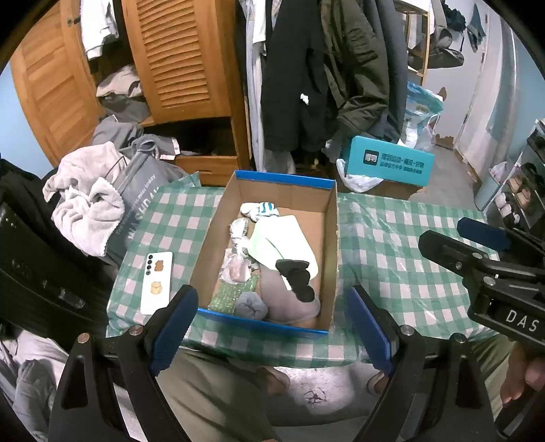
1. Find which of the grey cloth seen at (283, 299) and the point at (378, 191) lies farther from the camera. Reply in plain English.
Probably the point at (378, 191).
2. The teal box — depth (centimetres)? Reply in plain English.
61.3 centimeters from the camera.
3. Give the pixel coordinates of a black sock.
(295, 277)
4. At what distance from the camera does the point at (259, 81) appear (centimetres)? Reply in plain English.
Maybe 58.3 centimeters.
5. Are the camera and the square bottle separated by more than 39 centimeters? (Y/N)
I can't find the square bottle in this picture.
